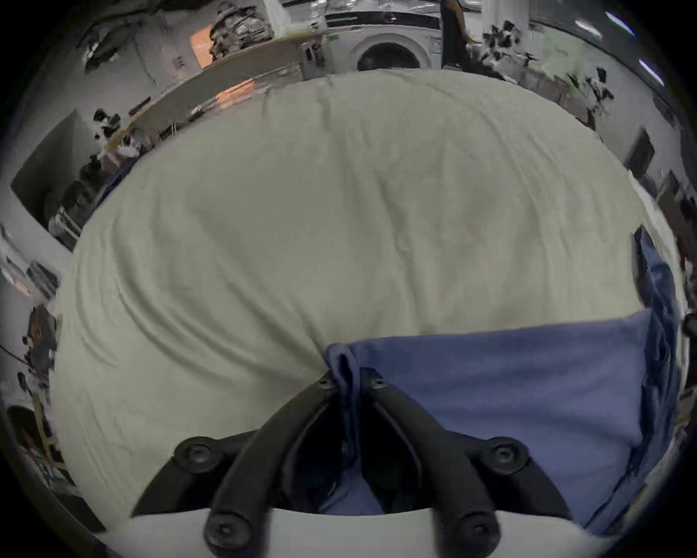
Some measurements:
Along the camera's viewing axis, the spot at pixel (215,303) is 0.126 metres out.
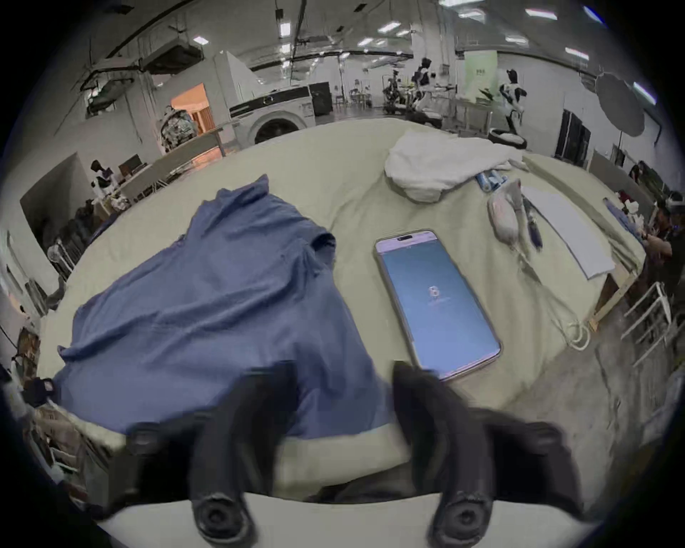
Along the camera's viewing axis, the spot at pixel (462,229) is 0.214 metres out.
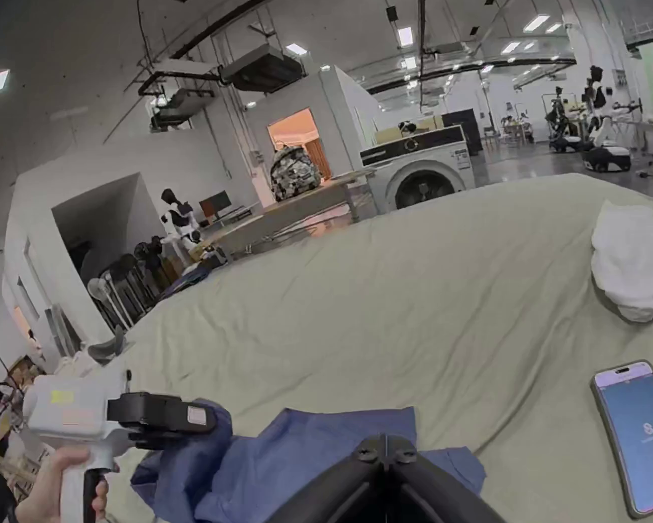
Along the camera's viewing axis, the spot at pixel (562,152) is 4.497 metres out.
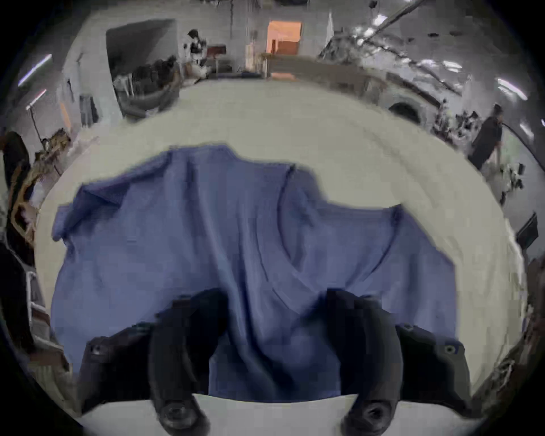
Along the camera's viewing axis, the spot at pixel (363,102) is 0.501 metres out.
